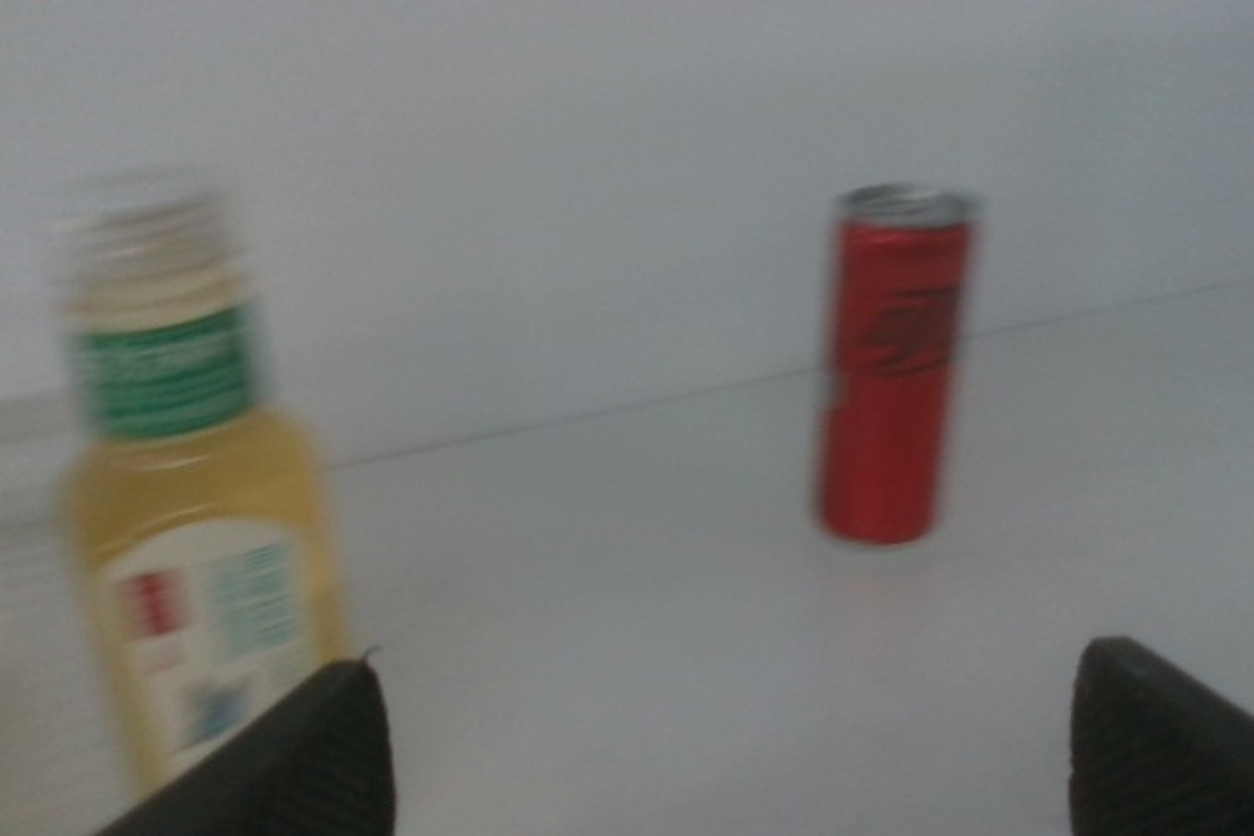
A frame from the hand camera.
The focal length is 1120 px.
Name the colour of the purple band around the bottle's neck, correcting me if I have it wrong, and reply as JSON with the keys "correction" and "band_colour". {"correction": "The band around the bottle's neck is not purple.", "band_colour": "green"}
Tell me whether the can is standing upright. Yes, the can is standing upright.
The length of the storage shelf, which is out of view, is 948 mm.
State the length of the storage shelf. The storage shelf is 948 mm long.
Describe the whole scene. A bottle of yellowish liquid with a green neck band stands on the left of a pale surface, and a slim red can with dark markings stands further back on the right. Behind them is a plain, pale wall. Two dark gripper fingertips reach in from the bottom of the slightly blurry picture.
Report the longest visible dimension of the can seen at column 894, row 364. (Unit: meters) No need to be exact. 0.15
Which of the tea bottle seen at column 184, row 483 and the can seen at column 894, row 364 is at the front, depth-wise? tea bottle
